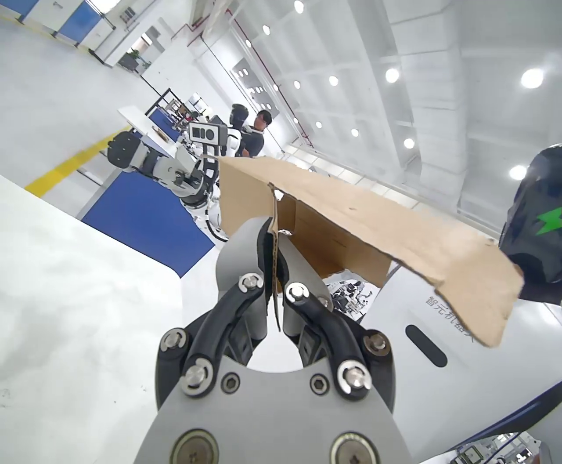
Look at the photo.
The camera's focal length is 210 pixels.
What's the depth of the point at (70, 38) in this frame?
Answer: 362.0 cm, roughly.
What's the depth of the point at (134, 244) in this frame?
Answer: 110.4 cm, roughly.
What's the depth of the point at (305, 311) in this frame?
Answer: 7.9 cm, roughly.
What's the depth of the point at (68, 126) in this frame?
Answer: 200.9 cm, roughly.
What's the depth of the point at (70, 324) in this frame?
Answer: 32.7 cm, roughly.
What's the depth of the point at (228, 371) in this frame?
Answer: 6.2 cm, roughly.
